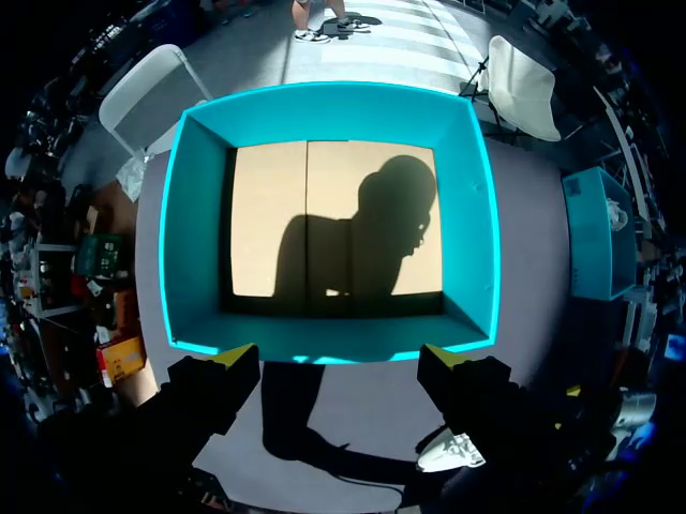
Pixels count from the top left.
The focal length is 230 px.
Which sits further from the lens, point (x=354, y=94) or point (x=347, y=250)? point (x=347, y=250)
From the camera, how far is point (x=255, y=252), in millimetres? Just the number. 331
Quick one: depth of point (x=189, y=323), in millimetres? Just the number. 239
I'd like the distance from the camera to point (x=206, y=296). In millimetres, please. Just the number. 290
Find the distance between point (x=390, y=144) and the camera. In millimetres, please. Just the number. 332
Let me know the depth of point (x=522, y=290). In millimetres, please. Just the number. 342
